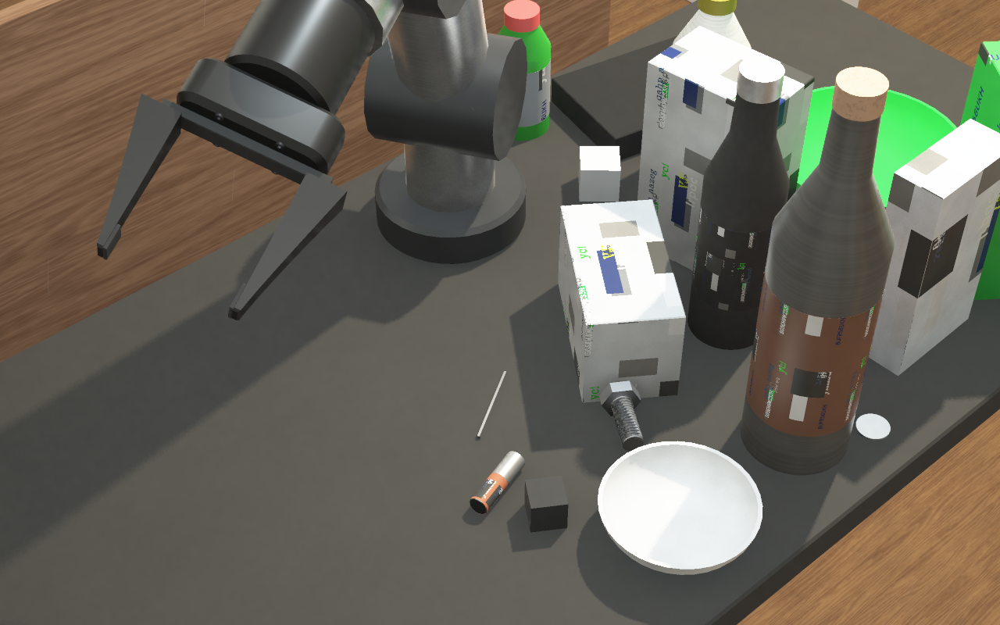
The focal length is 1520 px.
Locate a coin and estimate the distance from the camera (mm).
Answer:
[873, 426], 1082 mm

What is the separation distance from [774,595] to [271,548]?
3.498ft

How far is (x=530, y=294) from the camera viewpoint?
118.7 centimetres

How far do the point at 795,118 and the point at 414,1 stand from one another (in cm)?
37.8

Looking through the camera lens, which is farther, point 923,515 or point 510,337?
point 923,515

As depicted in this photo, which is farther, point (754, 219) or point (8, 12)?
point (8, 12)

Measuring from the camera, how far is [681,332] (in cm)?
106.3

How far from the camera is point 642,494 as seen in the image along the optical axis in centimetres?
103.1

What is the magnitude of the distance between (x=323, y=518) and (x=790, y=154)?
1.421 feet

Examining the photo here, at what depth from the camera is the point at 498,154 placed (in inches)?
45.30

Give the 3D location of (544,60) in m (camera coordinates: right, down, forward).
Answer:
(0.038, -0.212, 1.283)

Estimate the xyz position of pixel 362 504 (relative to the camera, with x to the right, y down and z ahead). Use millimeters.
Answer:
(-94, 130, 1035)

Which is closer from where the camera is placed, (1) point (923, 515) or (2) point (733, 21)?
(2) point (733, 21)

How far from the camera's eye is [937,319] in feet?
3.667

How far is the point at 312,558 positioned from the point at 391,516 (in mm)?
61

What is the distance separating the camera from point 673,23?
1.463 meters

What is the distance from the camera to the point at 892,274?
3.522 feet

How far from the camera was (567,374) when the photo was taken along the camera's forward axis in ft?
3.685
